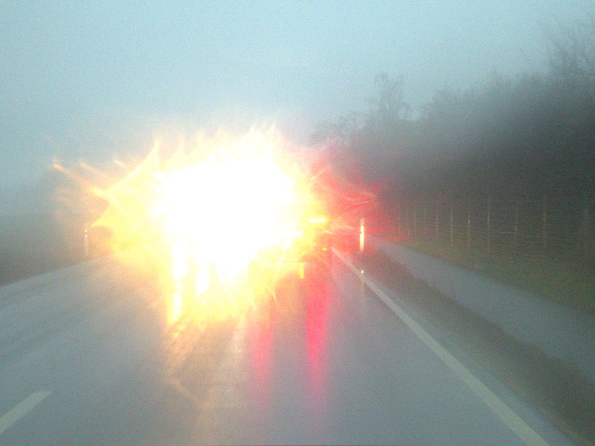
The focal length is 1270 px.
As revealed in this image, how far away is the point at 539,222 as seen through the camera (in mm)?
39801

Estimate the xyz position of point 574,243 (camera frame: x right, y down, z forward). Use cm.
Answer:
(803, 58, 3684)

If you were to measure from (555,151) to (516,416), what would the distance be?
31.7 metres

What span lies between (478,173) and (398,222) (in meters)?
9.02

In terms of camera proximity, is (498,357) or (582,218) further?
(582,218)

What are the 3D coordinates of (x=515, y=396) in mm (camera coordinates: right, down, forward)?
(1801, 1417, 10501)

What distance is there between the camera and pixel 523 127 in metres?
46.0

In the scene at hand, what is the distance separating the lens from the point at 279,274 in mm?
25591

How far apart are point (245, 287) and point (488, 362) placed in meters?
13.1

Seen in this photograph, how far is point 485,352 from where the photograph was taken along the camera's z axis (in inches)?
526

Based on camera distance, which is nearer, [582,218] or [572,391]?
[572,391]

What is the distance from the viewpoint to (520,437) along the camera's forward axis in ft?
27.5

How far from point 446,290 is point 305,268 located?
5398 millimetres

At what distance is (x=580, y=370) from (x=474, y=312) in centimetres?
651

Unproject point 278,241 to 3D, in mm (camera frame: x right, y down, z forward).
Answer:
(-371, 360, 25395)

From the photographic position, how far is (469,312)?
17.4 m

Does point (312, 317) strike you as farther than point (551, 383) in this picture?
Yes

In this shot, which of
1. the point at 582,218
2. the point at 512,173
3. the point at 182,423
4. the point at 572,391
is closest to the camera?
the point at 182,423

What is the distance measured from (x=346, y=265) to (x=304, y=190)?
5.67 ft

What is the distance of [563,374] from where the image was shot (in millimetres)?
11503

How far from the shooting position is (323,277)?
2543 cm

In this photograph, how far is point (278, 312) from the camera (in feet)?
83.7

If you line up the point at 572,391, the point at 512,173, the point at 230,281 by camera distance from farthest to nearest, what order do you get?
the point at 512,173 > the point at 230,281 > the point at 572,391
